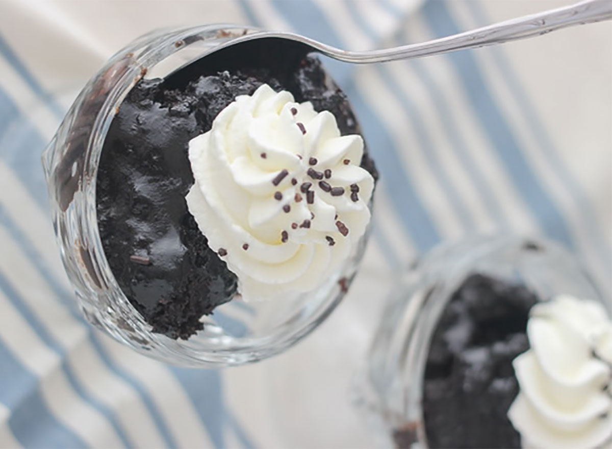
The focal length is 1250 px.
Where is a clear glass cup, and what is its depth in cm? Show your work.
Pixel: (84, 240)
Opposite edges: (89, 81), (233, 363)
Span in pixels = sqrt((233 - 89)^2 + (363 - 81)^2) = 317 px
Physical span ≈ 8.5 cm
Depth = focal length * physical span / span in pixels = 1250 * 8.5 / 317 = 33.5 cm
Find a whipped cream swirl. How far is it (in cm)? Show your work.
Pixel: (278, 192)
Opposite edges: (258, 88), (300, 292)
Span in pixels = sqrt((300 - 258)^2 + (292 - 88)^2) = 208 px
Physical span ≈ 5.3 cm
Depth = focal length * physical span / span in pixels = 1250 * 5.3 / 208 = 31.9 cm
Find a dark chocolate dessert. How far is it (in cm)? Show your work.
Pixel: (167, 176)
Opposite edges: (125, 294), (257, 42)
Span in pixels = sqrt((257 - 125)^2 + (294 - 42)^2) = 284 px
Physical span ≈ 7.3 cm
Depth = focal length * physical span / span in pixels = 1250 * 7.3 / 284 = 32.1 cm
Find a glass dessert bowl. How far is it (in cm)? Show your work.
Pixel: (184, 243)
Opposite edges: (207, 366), (211, 25)
Span in pixels = sqrt((211 - 207)^2 + (366 - 25)^2) = 341 px
Physical span ≈ 8.8 cm
Depth = focal length * physical span / span in pixels = 1250 * 8.8 / 341 = 32.3 cm
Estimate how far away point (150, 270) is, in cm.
31.7
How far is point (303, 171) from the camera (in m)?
0.317
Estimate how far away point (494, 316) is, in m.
0.416
